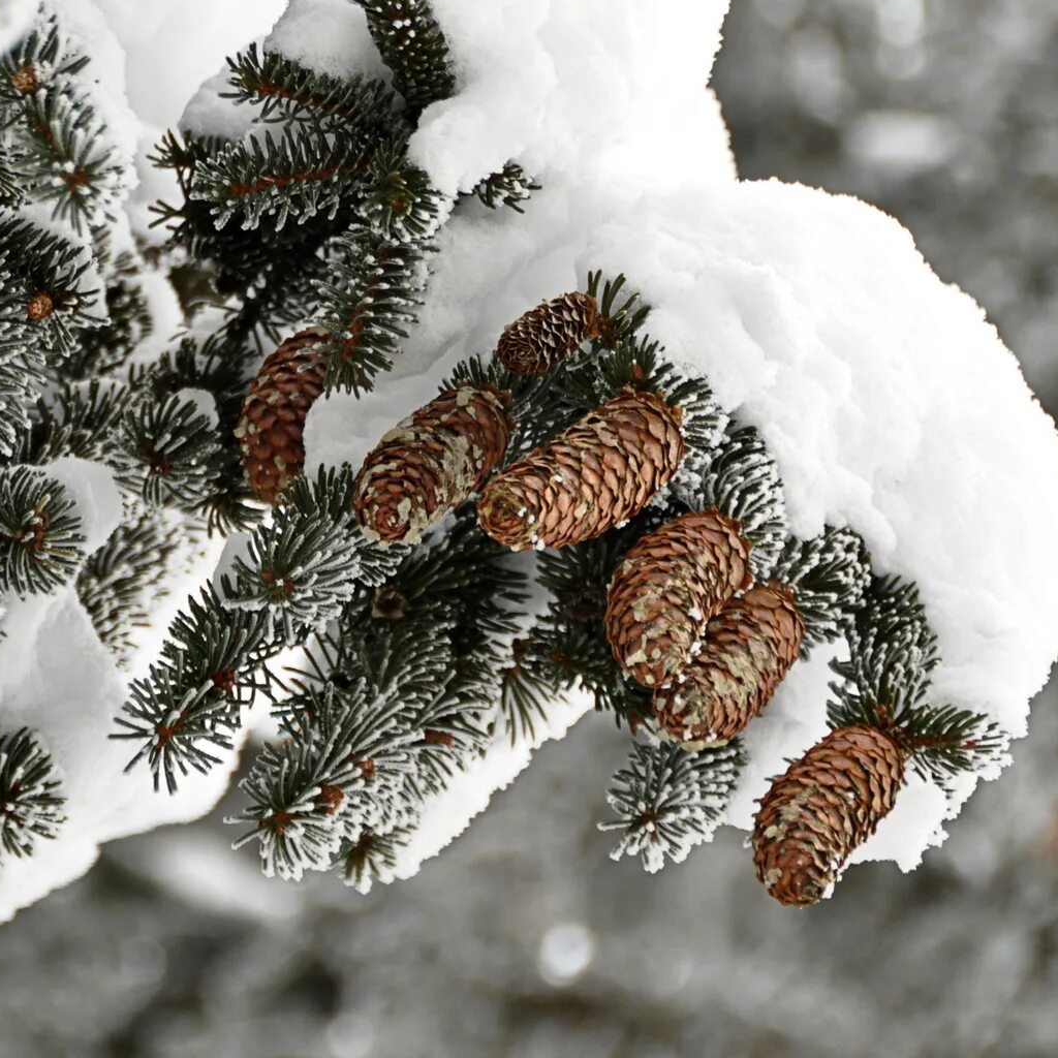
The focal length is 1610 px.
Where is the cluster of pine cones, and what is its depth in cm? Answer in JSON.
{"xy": [654, 585], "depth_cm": 50.8}
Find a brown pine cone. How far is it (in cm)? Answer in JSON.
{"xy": [587, 475], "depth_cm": 49.6}
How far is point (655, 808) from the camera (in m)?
0.560
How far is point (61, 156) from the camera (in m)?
0.493
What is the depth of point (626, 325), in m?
0.531
